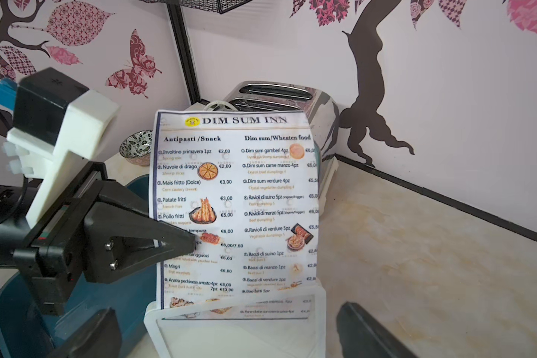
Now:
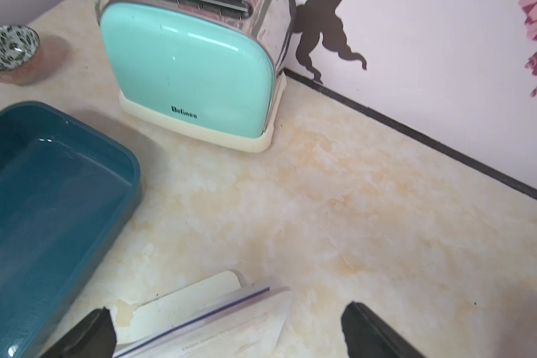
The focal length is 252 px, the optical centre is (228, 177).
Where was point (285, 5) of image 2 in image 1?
[330, 108]
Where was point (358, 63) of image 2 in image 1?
[405, 149]
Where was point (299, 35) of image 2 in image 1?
[347, 129]
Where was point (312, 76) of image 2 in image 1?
[364, 161]
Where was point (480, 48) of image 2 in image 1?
[521, 133]
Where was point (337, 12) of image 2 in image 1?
[378, 111]
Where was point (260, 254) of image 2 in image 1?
hidden
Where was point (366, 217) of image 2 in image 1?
[423, 286]
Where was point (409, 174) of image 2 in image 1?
[473, 249]
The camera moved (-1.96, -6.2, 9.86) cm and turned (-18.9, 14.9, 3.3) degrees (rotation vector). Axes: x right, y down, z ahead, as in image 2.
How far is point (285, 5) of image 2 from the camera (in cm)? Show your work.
Match in image 1: (330, 108)
Lens distortion: small, but non-square pixels can throw off triangulation
Estimated depth ≈ 34.5 cm
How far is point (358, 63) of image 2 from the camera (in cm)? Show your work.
Match in image 1: (405, 149)
Lens distortion: small, but non-square pixels can throw off triangulation
Estimated depth ≈ 47.8 cm
